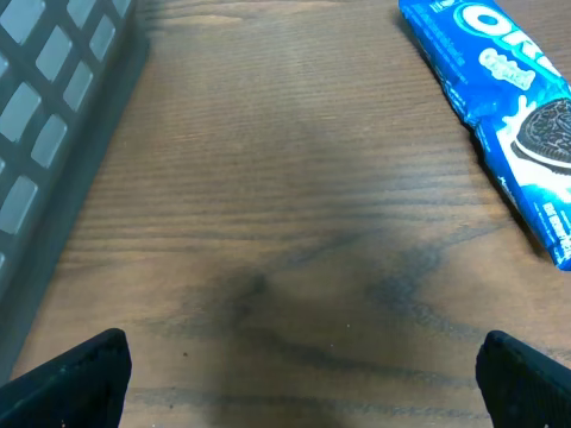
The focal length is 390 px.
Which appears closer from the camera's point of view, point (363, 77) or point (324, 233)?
point (324, 233)

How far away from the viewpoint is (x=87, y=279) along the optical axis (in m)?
0.218

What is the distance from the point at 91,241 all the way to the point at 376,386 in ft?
0.574

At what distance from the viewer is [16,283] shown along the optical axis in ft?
0.677

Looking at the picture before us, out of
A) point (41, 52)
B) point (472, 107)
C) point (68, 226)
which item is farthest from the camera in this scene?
point (68, 226)

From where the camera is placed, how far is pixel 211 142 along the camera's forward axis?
24.3cm

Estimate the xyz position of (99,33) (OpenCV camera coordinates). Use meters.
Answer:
(-0.103, -0.100, 0.216)

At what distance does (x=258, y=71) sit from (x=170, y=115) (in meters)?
0.066

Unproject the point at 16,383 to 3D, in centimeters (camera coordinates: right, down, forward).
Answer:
(-4.7, 3.0, 6.8)

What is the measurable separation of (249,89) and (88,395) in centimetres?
21.3

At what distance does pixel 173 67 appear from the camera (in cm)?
27.7

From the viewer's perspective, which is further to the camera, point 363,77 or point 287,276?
point 363,77

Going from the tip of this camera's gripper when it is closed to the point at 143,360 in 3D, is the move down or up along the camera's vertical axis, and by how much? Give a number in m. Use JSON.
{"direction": "down", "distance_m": 0.040}

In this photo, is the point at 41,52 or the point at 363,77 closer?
the point at 41,52

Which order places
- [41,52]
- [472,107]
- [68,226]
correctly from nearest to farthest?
[41,52] → [472,107] → [68,226]

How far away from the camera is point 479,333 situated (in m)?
0.176

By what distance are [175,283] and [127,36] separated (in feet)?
0.526

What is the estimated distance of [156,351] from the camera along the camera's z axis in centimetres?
19.6

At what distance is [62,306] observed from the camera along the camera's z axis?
0.214 m

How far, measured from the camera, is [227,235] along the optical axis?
21.6 cm

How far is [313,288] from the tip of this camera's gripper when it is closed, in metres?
0.102

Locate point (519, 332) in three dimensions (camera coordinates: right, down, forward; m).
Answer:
(0.108, 0.055, 0.173)

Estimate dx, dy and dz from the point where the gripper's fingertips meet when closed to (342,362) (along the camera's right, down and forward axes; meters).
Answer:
(0.024, 0.036, 0.085)

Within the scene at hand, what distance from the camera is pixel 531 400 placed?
0.233 feet

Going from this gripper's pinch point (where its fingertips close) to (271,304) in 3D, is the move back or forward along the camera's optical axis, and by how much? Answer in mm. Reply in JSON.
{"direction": "forward", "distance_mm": 101}

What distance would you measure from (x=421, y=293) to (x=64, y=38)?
0.215 metres

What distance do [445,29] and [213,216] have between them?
0.565 feet
